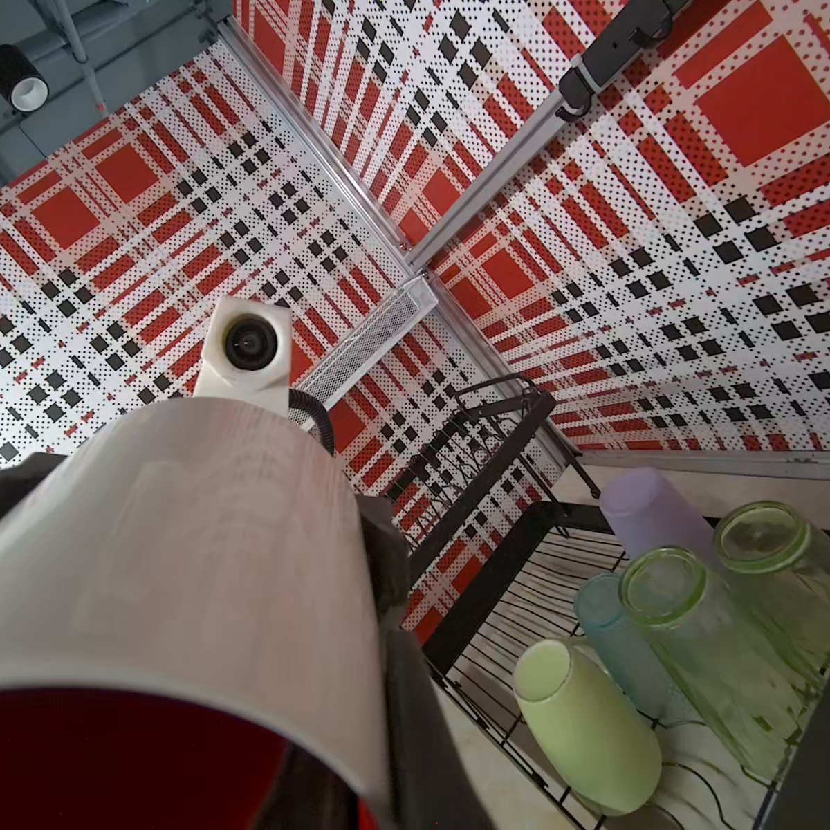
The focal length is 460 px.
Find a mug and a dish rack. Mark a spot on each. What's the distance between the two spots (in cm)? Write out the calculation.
Mug: pixel (597, 741), depth ≈ 35.4 cm
Dish rack: pixel (561, 546), depth ≈ 67.9 cm
Offset in the image plane ≈ 12.0 cm
Depth offset = 67.9 - 35.4 = 32.5 cm
Distance = sqrt(offset in the image plane^2 + depth offset^2) = sqrt(12.0^2 + 32.5^2) = 34.6 cm
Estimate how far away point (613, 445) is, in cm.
82.8
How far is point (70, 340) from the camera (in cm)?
75.2
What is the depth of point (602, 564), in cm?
60.4
